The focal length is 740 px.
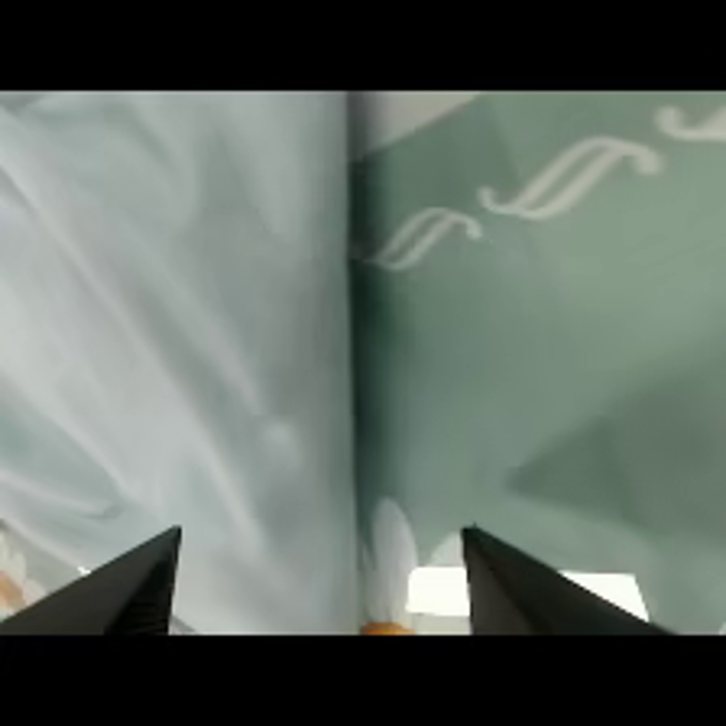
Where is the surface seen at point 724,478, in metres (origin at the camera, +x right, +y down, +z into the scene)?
(0.078, 0.014, 0.141)

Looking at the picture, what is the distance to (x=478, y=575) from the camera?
180mm

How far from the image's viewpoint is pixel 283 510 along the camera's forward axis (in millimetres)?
241

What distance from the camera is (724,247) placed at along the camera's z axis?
0.409ft

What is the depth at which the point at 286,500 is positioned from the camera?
239mm

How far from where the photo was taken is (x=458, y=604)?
0.694ft

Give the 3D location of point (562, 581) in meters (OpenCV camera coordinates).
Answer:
(0.052, 0.037, 0.156)

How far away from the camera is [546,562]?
0.181 m

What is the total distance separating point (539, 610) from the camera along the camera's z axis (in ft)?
0.479

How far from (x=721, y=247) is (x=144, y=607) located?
0.133m

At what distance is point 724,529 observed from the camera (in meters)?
0.146

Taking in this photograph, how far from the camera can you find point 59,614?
13.8 cm

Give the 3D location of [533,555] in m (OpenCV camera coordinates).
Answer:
(0.054, 0.037, 0.182)

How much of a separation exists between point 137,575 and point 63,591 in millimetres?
16
